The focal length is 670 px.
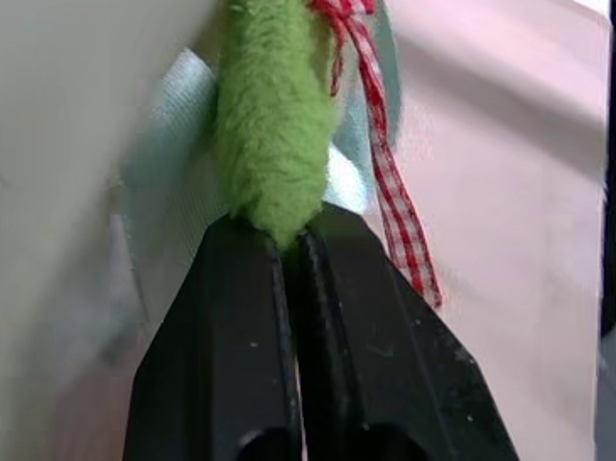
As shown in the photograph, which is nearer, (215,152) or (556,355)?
(215,152)

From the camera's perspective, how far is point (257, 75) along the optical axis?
0.287ft

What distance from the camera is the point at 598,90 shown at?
48.8cm

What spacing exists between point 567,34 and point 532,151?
210 millimetres

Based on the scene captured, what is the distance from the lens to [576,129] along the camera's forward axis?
43.4 cm

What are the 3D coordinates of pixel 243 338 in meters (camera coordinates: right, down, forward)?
(-0.006, 0.010, 0.065)

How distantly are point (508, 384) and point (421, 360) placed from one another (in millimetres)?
214

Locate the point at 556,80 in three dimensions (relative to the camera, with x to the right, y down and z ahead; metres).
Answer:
(0.169, -0.104, 0.474)

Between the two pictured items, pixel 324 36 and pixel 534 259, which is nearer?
pixel 324 36

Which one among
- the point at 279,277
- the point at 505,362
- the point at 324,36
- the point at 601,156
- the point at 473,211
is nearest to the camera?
the point at 279,277

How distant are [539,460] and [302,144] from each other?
0.200 m

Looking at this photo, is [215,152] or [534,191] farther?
[534,191]

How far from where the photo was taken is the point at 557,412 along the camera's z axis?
26.5cm

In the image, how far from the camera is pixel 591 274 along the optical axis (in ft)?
1.098

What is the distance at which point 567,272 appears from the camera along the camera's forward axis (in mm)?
328

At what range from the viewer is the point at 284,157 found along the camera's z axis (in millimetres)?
86

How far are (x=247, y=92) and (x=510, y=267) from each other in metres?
0.251

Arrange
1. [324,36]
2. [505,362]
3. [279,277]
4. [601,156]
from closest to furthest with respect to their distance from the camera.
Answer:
[279,277] < [324,36] < [505,362] < [601,156]

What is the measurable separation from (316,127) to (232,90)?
0.041 feet

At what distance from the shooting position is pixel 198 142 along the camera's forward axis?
0.302 ft

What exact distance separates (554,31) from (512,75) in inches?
4.92

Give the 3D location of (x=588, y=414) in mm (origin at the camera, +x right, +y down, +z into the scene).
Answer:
(105, 69, 271)

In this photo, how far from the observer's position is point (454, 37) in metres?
0.464
